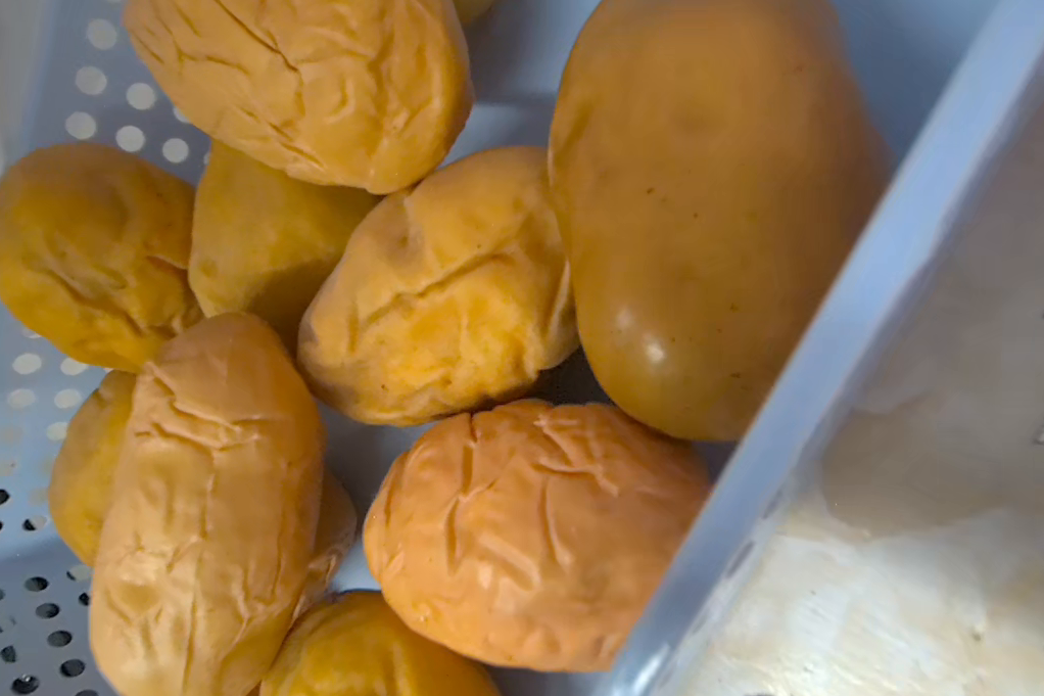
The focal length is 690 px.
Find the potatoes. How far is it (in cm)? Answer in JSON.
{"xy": [529, 529], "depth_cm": 13.8}
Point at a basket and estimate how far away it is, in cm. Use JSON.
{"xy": [922, 190], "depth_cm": 7.1}
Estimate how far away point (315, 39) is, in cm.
13.8
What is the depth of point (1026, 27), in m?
0.067
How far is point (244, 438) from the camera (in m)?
0.157
